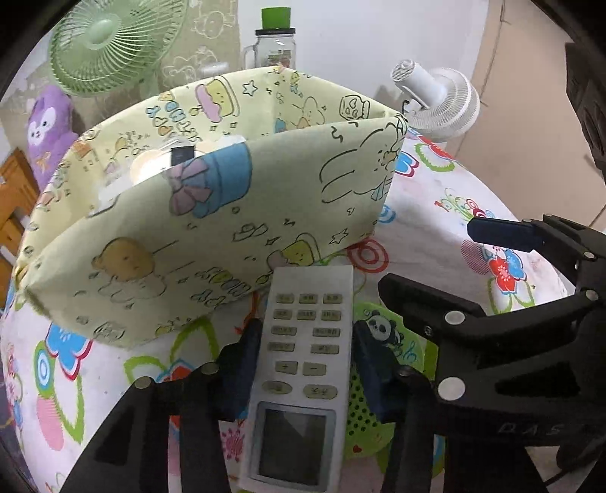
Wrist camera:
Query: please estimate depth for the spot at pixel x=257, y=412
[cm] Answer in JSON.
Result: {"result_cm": 8.4}
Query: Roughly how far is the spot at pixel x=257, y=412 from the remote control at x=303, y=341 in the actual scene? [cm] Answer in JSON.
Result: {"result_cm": 3.9}
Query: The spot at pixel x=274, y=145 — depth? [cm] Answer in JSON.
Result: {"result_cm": 6.7}
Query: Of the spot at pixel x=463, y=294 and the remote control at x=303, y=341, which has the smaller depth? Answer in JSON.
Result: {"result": "remote control at x=303, y=341"}
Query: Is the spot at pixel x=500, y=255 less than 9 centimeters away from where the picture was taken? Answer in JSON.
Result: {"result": false}
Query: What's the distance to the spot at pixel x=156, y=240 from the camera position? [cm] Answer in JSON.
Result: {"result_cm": 6.6}
